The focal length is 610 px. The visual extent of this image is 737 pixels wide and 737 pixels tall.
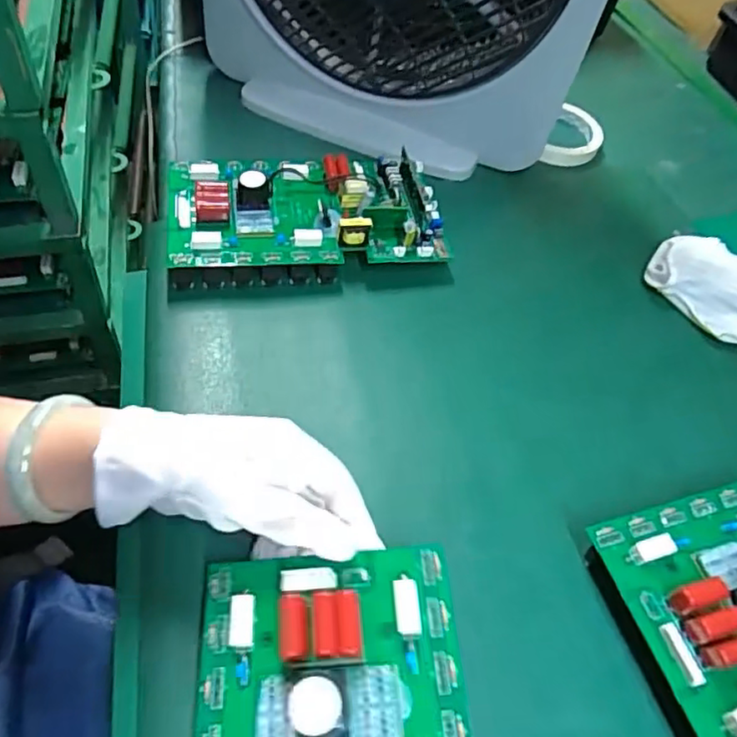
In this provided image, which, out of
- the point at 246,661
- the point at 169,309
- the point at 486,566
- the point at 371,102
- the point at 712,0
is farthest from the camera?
the point at 712,0

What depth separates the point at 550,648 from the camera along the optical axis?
386 millimetres

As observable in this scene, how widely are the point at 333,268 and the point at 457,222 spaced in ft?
0.457

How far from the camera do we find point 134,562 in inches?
13.89

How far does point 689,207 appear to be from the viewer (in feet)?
1.990

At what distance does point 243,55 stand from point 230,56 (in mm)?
17

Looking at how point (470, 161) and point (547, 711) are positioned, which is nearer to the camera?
point (547, 711)

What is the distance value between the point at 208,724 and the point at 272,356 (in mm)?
223

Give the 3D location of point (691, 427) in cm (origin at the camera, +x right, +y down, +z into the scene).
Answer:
(23.4, 3.9, 47.7)

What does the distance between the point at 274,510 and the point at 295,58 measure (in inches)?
18.22

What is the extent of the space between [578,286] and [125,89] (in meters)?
0.738

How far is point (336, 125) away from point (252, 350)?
28.4cm

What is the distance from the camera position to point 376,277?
0.513m

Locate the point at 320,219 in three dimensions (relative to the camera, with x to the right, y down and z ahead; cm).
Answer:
(-4.1, -12.5, 49.1)

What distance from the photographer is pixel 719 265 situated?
536mm

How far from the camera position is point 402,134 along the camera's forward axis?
0.580 m

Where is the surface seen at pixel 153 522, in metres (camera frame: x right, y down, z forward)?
(-0.122, 0.084, 0.352)

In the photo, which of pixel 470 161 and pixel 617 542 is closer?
pixel 617 542

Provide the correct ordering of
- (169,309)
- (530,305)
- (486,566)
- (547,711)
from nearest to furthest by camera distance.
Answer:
(547,711)
(486,566)
(169,309)
(530,305)

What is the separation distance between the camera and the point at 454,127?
564mm

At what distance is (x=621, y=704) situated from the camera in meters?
0.373

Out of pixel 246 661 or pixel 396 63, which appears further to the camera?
pixel 396 63

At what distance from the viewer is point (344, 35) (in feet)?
1.749
